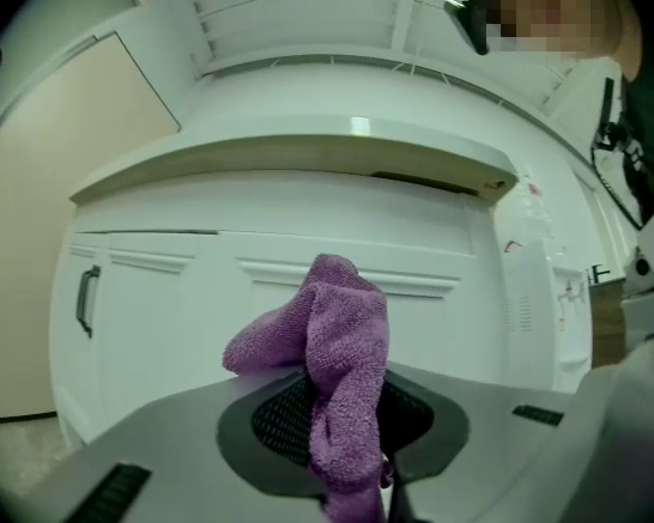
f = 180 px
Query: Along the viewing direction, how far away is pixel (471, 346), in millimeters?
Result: Its depth is about 144 mm.
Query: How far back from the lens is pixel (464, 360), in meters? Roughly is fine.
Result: About 0.14 m.
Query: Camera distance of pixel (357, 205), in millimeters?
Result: That's 202 mm.
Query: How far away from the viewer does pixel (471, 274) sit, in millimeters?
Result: 165 mm or so.
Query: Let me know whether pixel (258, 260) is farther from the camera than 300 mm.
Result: no
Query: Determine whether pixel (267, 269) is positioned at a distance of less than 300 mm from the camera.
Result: yes
